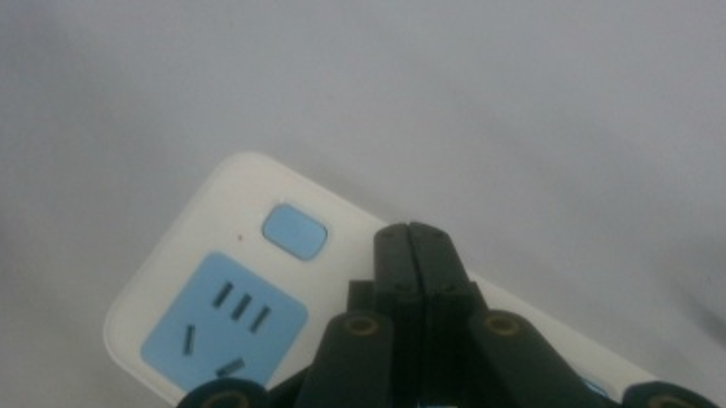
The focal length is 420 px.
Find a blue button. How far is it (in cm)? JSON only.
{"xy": [294, 230], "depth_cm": 11.8}
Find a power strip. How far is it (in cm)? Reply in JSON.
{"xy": [232, 297], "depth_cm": 11.3}
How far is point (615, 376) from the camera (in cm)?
10.3
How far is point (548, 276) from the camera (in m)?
0.14
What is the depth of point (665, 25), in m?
0.17
